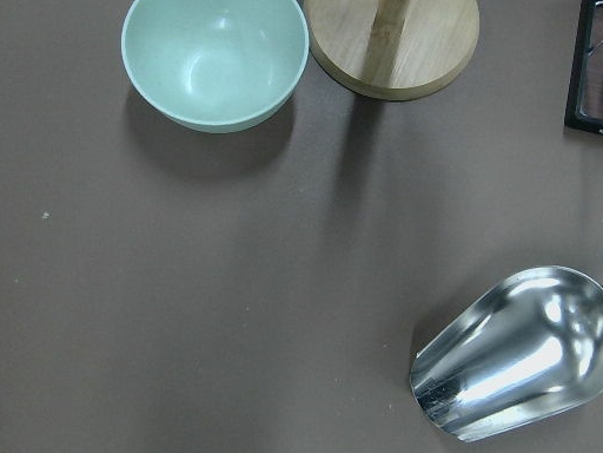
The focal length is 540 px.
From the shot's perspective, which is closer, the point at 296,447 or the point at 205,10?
the point at 296,447

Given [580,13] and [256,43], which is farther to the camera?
[580,13]

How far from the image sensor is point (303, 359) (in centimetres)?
39.9

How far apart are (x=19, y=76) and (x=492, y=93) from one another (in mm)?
389

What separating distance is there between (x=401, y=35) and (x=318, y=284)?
0.712ft

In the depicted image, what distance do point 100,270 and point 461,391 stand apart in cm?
27.7

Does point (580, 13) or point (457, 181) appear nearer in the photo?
point (457, 181)

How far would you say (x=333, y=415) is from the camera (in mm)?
389

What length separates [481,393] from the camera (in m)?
0.376

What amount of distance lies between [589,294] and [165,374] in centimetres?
30.5

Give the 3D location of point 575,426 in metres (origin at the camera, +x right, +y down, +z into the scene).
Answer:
(0.200, 0.146, 0.390)

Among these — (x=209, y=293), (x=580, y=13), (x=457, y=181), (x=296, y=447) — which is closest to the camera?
(x=296, y=447)

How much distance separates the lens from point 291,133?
442mm

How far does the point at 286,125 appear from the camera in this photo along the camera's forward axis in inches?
17.46

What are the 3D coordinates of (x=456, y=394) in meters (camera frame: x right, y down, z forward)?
(0.109, 0.118, 0.379)

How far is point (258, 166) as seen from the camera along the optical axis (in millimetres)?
434

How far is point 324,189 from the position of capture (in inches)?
16.97

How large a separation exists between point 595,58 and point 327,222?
270 millimetres

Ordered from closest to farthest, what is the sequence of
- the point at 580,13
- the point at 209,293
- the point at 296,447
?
the point at 296,447 < the point at 209,293 < the point at 580,13

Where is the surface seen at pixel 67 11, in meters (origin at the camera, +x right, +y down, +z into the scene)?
(-0.196, -0.180, 0.464)

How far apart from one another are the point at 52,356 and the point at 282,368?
0.165 m

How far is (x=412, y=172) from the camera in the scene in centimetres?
43.6

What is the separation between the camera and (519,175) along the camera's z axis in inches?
17.23
